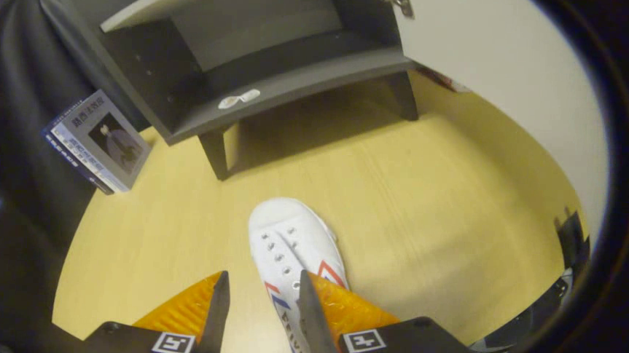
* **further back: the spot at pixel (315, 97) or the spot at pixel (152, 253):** the spot at pixel (315, 97)
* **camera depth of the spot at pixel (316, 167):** 337 millimetres
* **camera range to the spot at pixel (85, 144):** 315 millimetres
